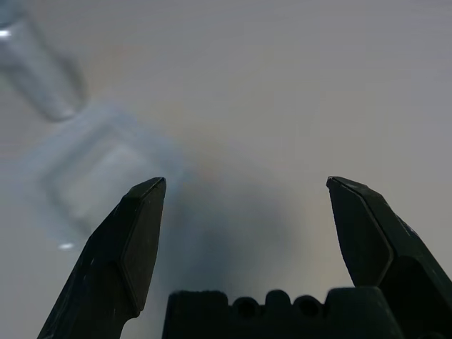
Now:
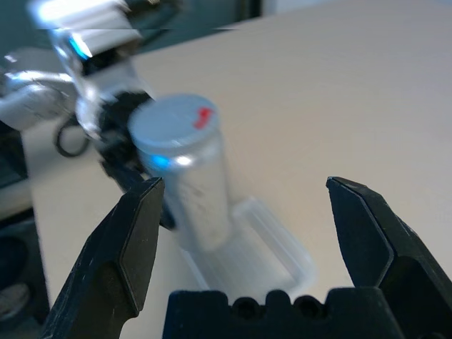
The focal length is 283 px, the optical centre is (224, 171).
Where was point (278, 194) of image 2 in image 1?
[144, 99]
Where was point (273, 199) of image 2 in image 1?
[138, 106]
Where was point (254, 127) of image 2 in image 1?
[109, 44]
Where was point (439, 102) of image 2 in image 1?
out of view
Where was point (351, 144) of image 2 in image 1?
[216, 26]
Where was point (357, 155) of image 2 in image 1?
[223, 34]
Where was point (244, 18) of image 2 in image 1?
out of view
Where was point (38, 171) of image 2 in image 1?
out of view
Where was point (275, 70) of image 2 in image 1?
out of view
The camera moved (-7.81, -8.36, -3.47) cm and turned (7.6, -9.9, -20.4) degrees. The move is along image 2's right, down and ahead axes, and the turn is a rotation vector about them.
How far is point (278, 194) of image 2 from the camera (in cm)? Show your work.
In image 1: (144, 99)
Lens distortion: small
Without the rotation = (144, 99) rotated by (-7.6, 9.9, 20.4) degrees = (217, 125)
Parallax in y = 125 − 194 = -69 px
Pixels from centre = 125 − 171 = -46 px
Depth = (focal length × move down − pixels from centre × move ahead) / parallax = (283 × (-8.36) − (-46) × (-3.47)) / (-69) = (-2365.88 − 159.62) / (-69) = -2525.5 / (-69) = 36.6 cm
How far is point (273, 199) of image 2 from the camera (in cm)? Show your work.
In image 1: (138, 106)
Lens distortion: small
Without the rotation = (138, 106) rotated by (-7.6, 9.9, 20.4) degrees = (210, 129)
Parallax in y = 129 − 199 = -70 px
Pixels from centre = 129 − 171 = -42 px
Depth = (focal length × move down − pixels from centre × move ahead) / parallax = (283 × (-8.36) − (-42) × (-3.47)) / (-70) = (-2365.88 − 145.74) / (-70) = -2511.62 / (-70) = 35.9 cm
